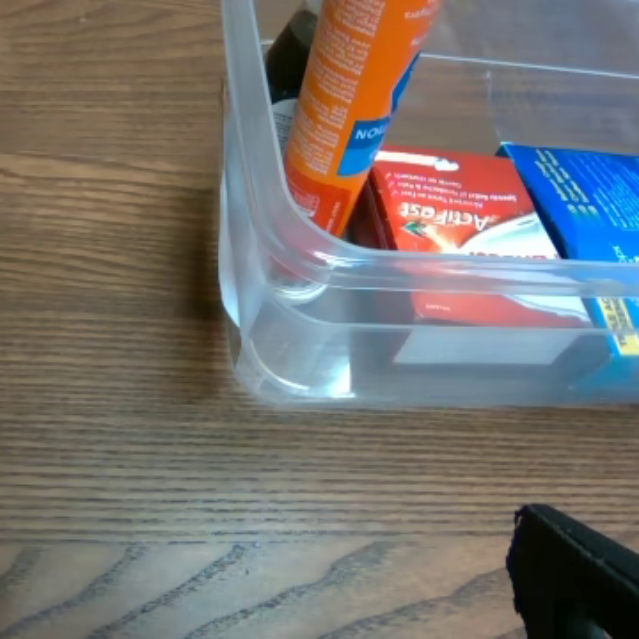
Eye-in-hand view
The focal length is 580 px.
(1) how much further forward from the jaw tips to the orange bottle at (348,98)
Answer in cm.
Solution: About 10.2 centimetres along the axis.
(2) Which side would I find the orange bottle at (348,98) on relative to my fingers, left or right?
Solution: Hmm, right.
